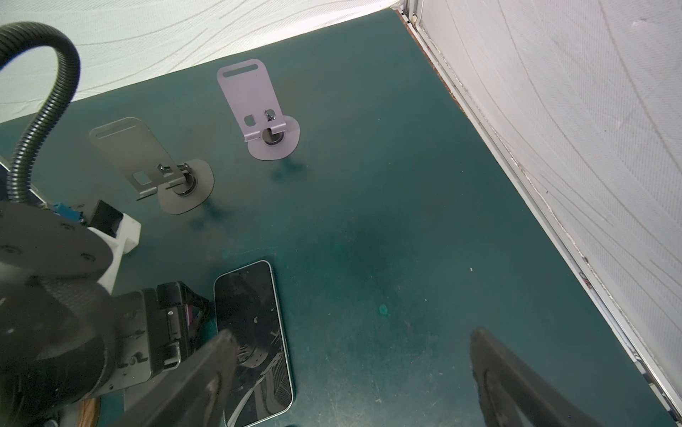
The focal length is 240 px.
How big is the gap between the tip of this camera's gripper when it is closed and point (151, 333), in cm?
19.3

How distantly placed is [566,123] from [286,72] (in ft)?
1.41

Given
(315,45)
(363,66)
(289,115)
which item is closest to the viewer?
(289,115)

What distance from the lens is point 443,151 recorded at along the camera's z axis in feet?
1.14

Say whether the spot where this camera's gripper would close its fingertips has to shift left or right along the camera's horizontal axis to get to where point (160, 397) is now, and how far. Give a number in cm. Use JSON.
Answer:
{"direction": "left", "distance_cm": 4.8}

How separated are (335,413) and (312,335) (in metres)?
0.07

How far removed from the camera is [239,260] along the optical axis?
30.5 centimetres

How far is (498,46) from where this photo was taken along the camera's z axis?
0.35m

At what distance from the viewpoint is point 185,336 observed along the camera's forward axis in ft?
0.69

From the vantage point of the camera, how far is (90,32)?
40.1 cm

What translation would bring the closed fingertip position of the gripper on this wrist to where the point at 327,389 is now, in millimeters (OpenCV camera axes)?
(-24, 124, 149)

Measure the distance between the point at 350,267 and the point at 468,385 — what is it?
0.16 m

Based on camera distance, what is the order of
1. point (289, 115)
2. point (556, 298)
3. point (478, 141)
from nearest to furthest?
1. point (556, 298)
2. point (478, 141)
3. point (289, 115)

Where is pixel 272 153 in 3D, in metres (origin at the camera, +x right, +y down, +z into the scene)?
(-0.121, -0.076, 0.368)

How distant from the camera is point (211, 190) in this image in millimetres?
350

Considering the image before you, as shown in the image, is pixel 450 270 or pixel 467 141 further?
pixel 467 141

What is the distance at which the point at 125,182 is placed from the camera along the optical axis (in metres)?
0.37

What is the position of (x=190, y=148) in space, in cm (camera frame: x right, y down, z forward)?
(-26.0, -8.7, 38.5)

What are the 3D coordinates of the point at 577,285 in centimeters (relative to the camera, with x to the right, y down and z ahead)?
(24.7, 8.1, 26.3)

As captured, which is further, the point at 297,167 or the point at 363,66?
the point at 363,66

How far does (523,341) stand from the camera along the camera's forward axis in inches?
9.68

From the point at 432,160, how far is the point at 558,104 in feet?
0.51

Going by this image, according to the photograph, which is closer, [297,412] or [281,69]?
[297,412]

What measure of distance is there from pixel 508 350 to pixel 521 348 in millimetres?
224

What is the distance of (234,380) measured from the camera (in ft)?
0.82

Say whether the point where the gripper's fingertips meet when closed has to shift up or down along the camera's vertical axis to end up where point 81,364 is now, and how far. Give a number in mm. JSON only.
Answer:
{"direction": "down", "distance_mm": 48}

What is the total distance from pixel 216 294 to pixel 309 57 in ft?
1.33
